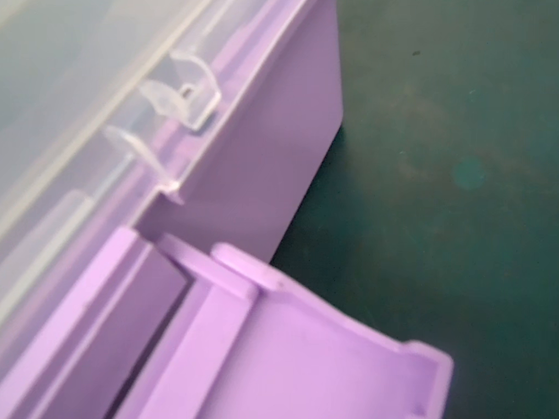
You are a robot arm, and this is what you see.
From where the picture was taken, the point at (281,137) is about 13.0 centimeters away.
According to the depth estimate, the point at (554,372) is 10.0 centimeters from the camera.
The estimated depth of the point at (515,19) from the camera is 19.0 centimeters.
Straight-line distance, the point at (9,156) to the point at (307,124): 9.9 centimeters.
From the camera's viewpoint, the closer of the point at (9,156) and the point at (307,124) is the point at (9,156).
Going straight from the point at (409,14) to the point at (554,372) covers 18.0 centimeters.
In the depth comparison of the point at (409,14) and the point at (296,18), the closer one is the point at (296,18).
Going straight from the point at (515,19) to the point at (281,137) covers 14.7 centimeters.
